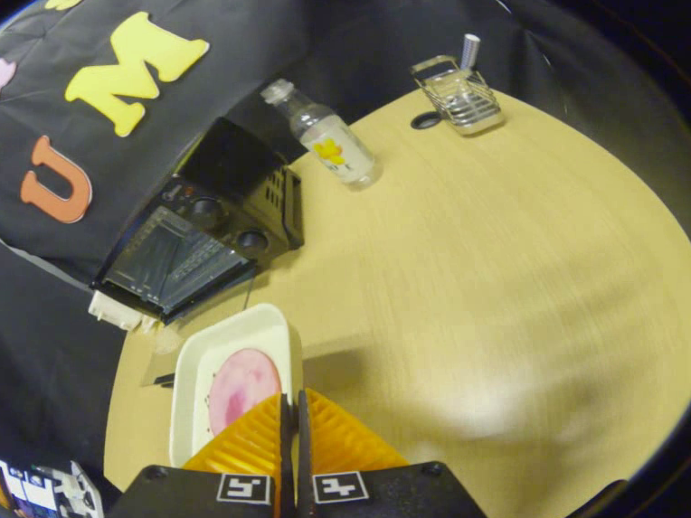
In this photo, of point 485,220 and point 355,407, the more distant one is point 485,220.
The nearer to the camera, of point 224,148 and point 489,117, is point 489,117.
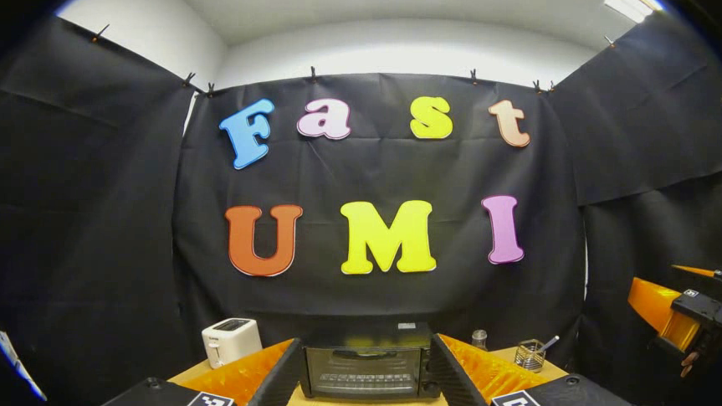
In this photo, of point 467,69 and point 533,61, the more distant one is point 533,61.
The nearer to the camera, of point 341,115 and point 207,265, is point 207,265.
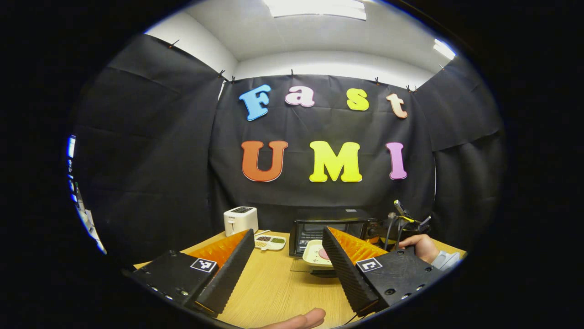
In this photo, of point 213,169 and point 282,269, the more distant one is point 213,169.
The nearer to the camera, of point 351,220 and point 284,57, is point 351,220.
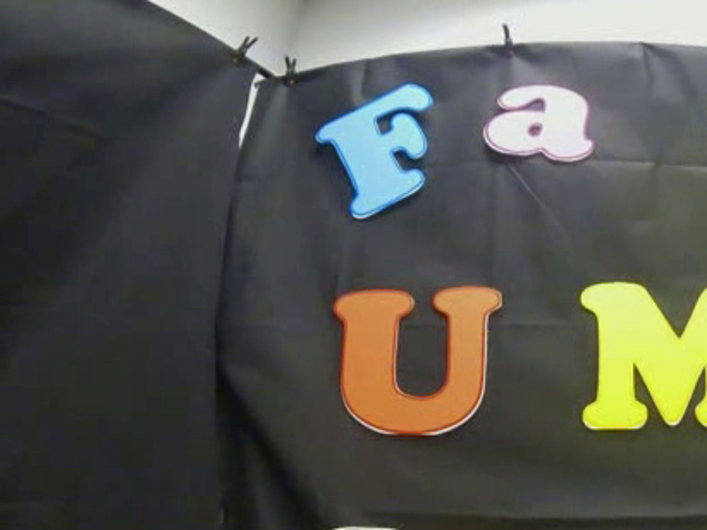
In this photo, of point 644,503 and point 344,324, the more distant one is point 344,324.
